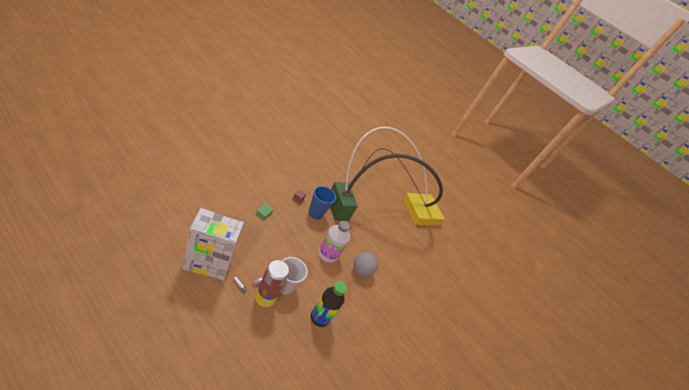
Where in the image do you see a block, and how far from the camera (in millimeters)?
(264, 211), 1173 millimeters

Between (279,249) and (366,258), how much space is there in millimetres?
243

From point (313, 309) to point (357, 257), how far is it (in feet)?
0.675

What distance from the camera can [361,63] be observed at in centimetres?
217.2

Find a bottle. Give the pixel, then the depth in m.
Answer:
(328, 305), 0.938 m

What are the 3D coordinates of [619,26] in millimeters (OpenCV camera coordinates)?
(1185, -727, 1726)

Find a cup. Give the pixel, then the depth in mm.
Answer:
[295, 275], 1049 mm

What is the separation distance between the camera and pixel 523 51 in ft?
5.817

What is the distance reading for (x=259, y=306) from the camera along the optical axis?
0.981 m

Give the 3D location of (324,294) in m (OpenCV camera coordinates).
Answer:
(-0.047, 0.235, 0.948)

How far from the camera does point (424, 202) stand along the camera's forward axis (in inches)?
56.63

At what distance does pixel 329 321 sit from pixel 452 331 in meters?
0.388

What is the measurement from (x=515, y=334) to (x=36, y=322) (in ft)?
4.024

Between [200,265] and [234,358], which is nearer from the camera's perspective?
[234,358]

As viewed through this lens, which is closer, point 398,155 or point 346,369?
point 346,369

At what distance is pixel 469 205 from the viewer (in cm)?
162.2

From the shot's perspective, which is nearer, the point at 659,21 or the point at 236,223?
the point at 236,223

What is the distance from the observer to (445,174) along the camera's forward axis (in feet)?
5.631

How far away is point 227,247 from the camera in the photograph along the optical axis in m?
0.902

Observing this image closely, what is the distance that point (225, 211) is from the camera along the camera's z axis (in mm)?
1142
